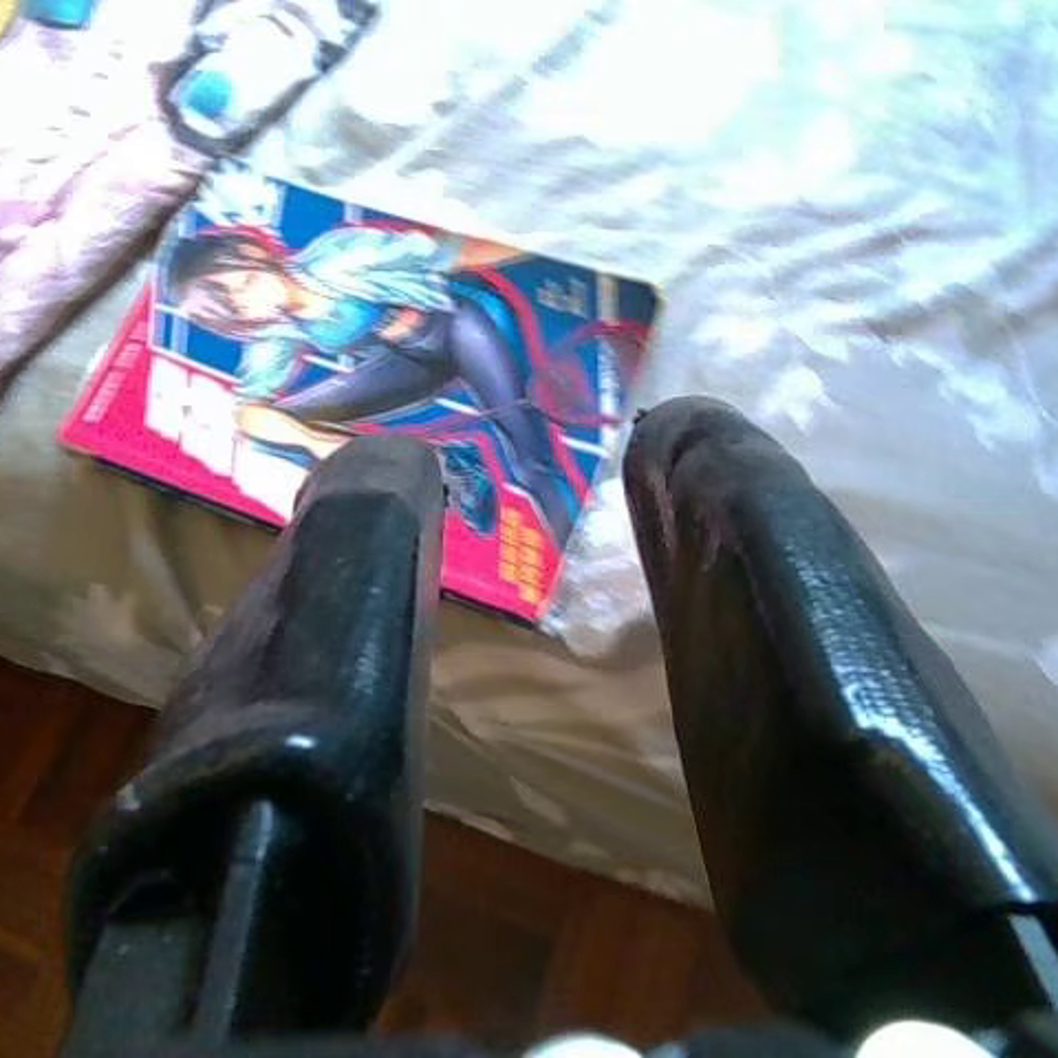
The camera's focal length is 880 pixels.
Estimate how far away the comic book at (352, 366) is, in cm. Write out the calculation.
Actual size ≈ 20.7 cm
Endpoints: (145, 290), (602, 459)
Size in the image = √((602 − 145)² + (459 − 290)²) = 487 px
Distance = focal length × actual size / size in the image = 880 × 20.7 / 487 = 37.4 cm
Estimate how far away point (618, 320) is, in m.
0.362
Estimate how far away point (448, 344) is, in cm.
36.3
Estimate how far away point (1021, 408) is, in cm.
36.1
